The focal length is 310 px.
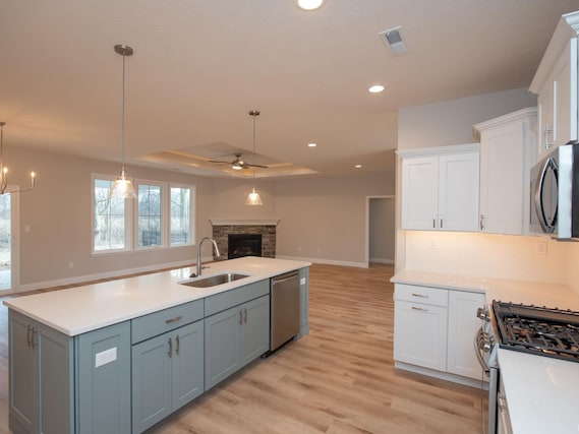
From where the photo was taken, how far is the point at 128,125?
3.94 metres

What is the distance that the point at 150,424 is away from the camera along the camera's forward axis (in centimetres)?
194

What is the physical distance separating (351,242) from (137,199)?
5.78m

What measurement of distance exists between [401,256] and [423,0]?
249 centimetres

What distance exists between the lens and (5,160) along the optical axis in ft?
17.1

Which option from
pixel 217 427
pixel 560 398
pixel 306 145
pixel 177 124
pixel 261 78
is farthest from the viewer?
pixel 306 145

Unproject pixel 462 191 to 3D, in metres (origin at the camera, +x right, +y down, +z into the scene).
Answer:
(1.54, -0.23, 2.81)

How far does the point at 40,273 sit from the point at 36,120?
336 cm

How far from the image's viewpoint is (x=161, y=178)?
7.76 meters

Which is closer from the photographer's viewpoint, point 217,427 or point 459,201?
point 217,427

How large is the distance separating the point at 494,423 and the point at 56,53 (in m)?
3.56

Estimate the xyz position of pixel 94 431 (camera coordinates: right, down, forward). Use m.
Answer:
(-1.08, 1.19, 1.65)

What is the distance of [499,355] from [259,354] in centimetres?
217

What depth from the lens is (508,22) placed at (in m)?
1.91

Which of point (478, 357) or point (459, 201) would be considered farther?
point (459, 201)

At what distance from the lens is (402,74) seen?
2595 mm

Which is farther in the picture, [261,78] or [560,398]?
[261,78]

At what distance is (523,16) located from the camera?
1.85 meters

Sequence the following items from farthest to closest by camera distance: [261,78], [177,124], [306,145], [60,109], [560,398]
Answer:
[306,145] → [177,124] → [60,109] → [261,78] → [560,398]

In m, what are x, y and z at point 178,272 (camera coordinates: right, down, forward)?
(-1.11, 0.56, 3.00)

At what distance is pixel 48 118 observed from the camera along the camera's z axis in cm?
365

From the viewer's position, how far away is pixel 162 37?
6.51 feet

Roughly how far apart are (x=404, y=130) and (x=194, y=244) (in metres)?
6.79
